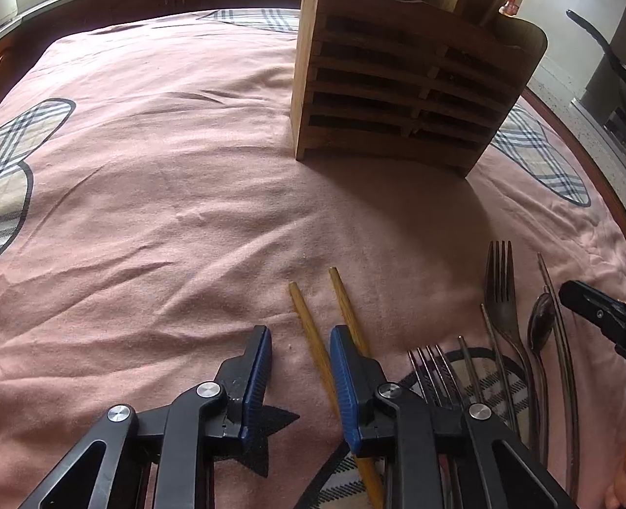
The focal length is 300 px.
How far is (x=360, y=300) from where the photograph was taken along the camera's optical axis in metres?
0.14

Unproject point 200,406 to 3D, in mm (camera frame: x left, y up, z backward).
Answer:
(30, -41, -70)

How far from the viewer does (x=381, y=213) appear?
17.4cm

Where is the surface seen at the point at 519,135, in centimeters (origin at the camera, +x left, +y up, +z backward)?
(-26.0, 14.8, -29.1)

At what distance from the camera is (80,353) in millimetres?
98

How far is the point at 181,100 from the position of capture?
201mm

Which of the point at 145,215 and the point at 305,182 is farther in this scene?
the point at 305,182

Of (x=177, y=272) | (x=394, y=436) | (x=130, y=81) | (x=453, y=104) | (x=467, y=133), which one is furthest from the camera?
(x=130, y=81)

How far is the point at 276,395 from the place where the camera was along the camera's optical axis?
0.11 meters

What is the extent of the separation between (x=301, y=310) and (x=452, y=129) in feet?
0.51

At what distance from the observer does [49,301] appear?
4.14 inches

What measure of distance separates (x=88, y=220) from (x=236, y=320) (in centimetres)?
10.4

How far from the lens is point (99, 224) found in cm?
13.4

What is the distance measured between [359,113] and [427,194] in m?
0.07

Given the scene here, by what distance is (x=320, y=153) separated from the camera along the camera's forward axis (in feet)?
0.63

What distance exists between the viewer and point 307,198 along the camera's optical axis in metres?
0.17

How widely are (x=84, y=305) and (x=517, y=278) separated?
251 millimetres

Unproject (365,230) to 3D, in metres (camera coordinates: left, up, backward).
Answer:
(-0.029, 0.013, -0.165)

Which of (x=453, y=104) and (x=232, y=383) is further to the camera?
(x=453, y=104)

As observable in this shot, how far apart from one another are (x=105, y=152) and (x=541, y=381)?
318mm

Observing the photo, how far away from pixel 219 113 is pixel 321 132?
0.09 meters

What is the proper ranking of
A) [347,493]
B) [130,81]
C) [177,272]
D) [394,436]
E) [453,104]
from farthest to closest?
[130,81]
[453,104]
[177,272]
[347,493]
[394,436]
